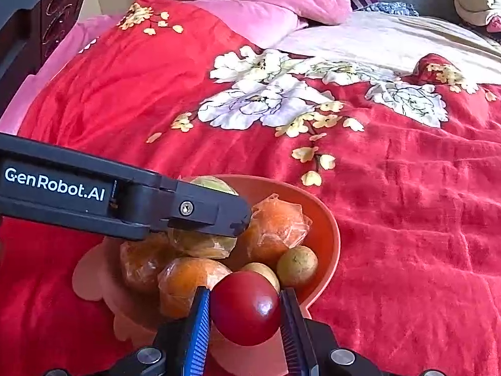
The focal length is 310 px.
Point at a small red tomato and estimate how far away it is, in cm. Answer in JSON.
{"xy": [243, 304], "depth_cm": 11.3}
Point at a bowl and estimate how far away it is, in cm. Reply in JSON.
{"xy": [97, 274], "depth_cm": 18.2}
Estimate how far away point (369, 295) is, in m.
0.152
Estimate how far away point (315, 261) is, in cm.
15.9
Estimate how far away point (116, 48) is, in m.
0.363
